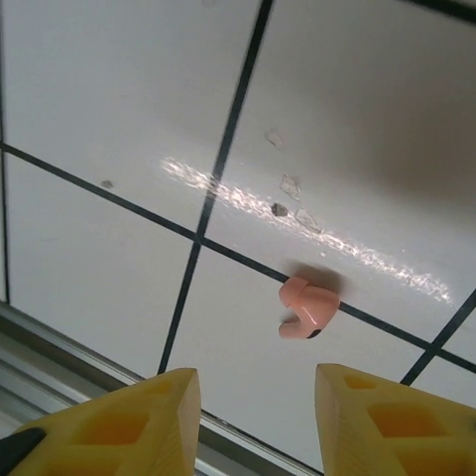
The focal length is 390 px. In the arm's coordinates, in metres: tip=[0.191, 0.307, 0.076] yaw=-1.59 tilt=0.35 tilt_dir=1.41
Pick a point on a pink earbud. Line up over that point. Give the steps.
Pink earbud: at (314, 304)
Going straight down, the gripper lands at: (312, 267)
Gap right in the picture ≈ 0.003 m
Gap up in the picture ≈ -0.009 m
Picture right, in the arm's axes = (cos(yaw), sin(yaw)) = (cos(-1.59), sin(-1.59)) = (-0.019, -1.000)
Picture up, in the arm's axes = (-sin(yaw), cos(yaw)) = (1.000, -0.019)
Move = gap right · picture right + gap up · picture up = 0.003 · (-0.019, -1.000) + (-0.009) · (1.000, -0.019) = (-0.009, -0.003) m
New position = tip + move = (0.191, 0.307) + (-0.009, -0.003) = (0.182, 0.304) m
Distance to move = √((-0.009)² + (-0.003)²) = 0.009 m
Lined up before moving (within 0.02 m)? 0.009 < 0.02, so yes
